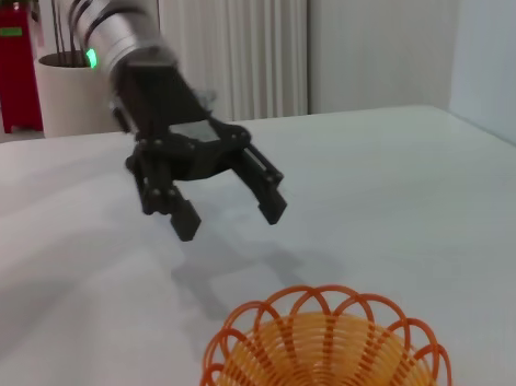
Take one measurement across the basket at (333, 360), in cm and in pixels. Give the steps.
Physical size ~ 12.4 cm
Edges: (206, 349), (445, 349)
Size in the image = 445 - 206 = 239 px
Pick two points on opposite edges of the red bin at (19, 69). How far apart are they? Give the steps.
Physical size ~ 53.3 cm
Edges: (7, 5), (20, 129)
Size in the image = sqrt((20 - 7)**2 + (129 - 5)**2) = 125 px
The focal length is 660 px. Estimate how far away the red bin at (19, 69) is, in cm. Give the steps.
Distance from the camera = focal length * physical size / size in the image = 660 * 53.3 / 125 = 281.4 cm
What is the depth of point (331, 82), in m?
1.472
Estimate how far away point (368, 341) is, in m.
0.383
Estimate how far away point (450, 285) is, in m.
0.500
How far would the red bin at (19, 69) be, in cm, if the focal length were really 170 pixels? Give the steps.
Distance from the camera = focal length * physical size / size in the image = 170 * 53.3 / 125 = 72.5 cm
